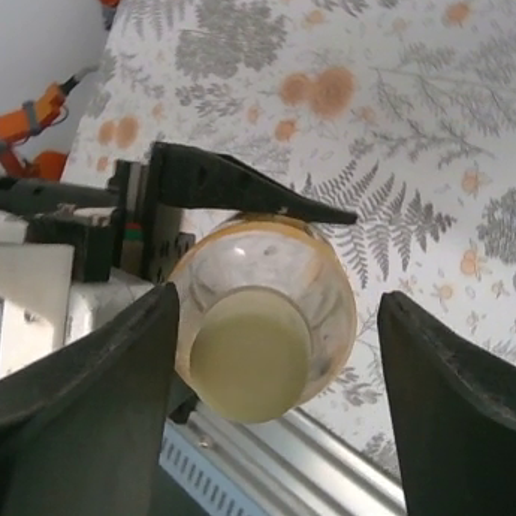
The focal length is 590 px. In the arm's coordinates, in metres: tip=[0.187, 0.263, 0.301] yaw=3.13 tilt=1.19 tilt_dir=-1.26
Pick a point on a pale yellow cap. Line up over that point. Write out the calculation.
Pale yellow cap: at (249, 355)
Where the gripper would land: (277, 299)
Gap right in the image ≈ 0.000 m
Gap up in the image ≈ -0.014 m
Image right, in the arm's axes = (cos(yaw), sin(yaw)) = (cos(3.13), sin(3.13)) = (-1.000, 0.012)
Image up, in the arm's axes = (-sin(yaw), cos(yaw)) = (-0.012, -1.000)
Move = gap right × image right + gap up × image up = 0.000 × (-1.000, 0.012) + (-0.014) × (-0.012, -1.000) = (0.000, 0.014) m
Goal = tip + move = (0.187, 0.263) + (0.000, 0.014) = (0.187, 0.277) m
Distance to move = √(0.000² + 0.014²) = 0.014 m
Lined up to begin with (within 0.02 m)? 0.014 < 0.02, so yes
